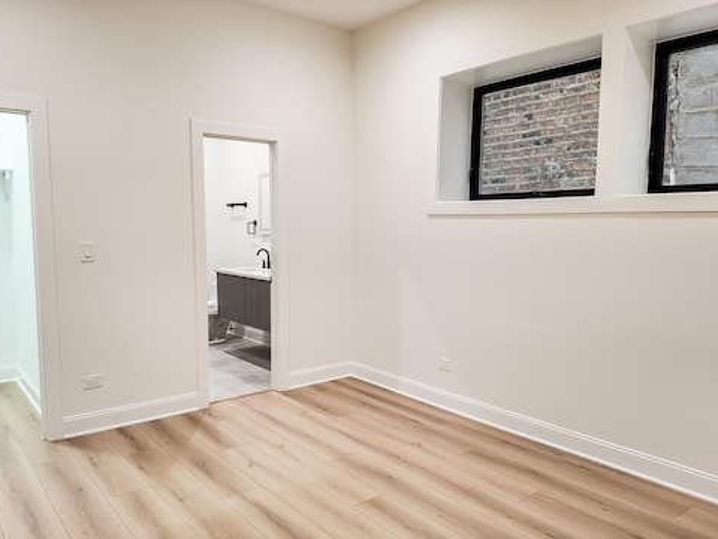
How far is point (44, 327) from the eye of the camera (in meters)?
3.19

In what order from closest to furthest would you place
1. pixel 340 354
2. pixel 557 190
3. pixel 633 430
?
1. pixel 633 430
2. pixel 557 190
3. pixel 340 354

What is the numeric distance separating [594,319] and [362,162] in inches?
87.3

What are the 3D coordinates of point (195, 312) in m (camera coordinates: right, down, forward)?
(-1.16, 0.30, 3.79)

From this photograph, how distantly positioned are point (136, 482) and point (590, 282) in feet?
8.75

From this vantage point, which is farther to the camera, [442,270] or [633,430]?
[442,270]

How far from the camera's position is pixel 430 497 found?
2682mm

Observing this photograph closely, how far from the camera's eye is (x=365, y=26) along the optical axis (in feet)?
14.3

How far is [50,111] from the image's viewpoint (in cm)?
313

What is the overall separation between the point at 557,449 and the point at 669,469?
59cm

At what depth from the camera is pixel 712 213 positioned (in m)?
2.61

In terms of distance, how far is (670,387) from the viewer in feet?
9.19

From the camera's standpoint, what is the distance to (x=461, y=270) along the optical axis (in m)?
3.77

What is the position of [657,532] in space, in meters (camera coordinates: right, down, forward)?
(1.30, 1.14, 2.42)

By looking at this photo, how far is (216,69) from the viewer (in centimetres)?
376

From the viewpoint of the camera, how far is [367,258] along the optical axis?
4.49 metres

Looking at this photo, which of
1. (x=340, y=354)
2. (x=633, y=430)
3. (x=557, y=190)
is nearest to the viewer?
(x=633, y=430)

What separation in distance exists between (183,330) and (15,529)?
5.28ft

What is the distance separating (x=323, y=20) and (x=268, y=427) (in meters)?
3.06

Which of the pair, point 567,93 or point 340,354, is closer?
point 567,93

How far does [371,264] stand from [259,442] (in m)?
1.75

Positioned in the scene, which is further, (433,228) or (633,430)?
(433,228)

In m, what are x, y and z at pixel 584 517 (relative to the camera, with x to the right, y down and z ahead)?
(1.03, 1.13, 2.53)
